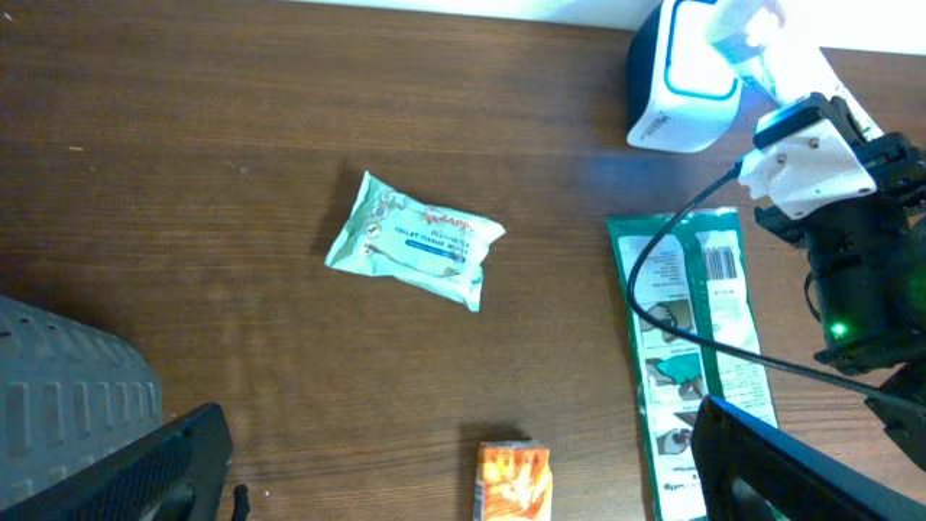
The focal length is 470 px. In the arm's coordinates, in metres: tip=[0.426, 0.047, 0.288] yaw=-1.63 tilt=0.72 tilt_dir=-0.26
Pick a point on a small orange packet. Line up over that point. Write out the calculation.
Small orange packet: pixel (512, 472)
Going straight down, the gripper lands at: (399, 389)
Gap right in the picture ≈ 0.088 m
Gap up in the picture ≈ -0.061 m
Picture right, in the arm's axes = (cos(yaw), sin(yaw)) = (cos(-1.63), sin(-1.63)) = (-0.059, -0.998)
Picture up, in the arm's axes = (-sin(yaw), cos(yaw)) = (0.998, -0.059)
Move = gap right · picture right + gap up · picture up = 0.088 · (-0.059, -0.998) + (-0.061) · (0.998, -0.059) = (-0.066, -0.084) m
Target = tip + move = (0.426, 0.047) + (-0.066, -0.084) = (0.360, -0.037) m
Length of the move = √((-0.066)² + (-0.084)²) = 0.107 m
Lined up already (within 0.02 m)? 0.107 ≥ 0.02, so no
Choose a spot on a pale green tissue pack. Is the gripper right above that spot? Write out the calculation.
Pale green tissue pack: pixel (420, 243)
Going straight down, the gripper lands at: (399, 389)
Gap right in the picture ≈ 0.010 m
Gap up in the picture ≈ 0.112 m
Picture right, in the arm's axes = (cos(yaw), sin(yaw)) = (cos(-1.63), sin(-1.63)) = (-0.059, -0.998)
Picture up, in the arm's axes = (-sin(yaw), cos(yaw)) = (0.998, -0.059)
Move = gap right · picture right + gap up · picture up = 0.010 · (-0.059, -0.998) + 0.112 · (0.998, -0.059) = (0.111, -0.017) m
Target = tip + move = (0.426, 0.047) + (0.111, -0.017) = (0.537, 0.030) m
Length of the move = √(0.111² + (-0.017)²) = 0.112 m
Lined up (within 0.02 m)? 0.112 ≥ 0.02, so no
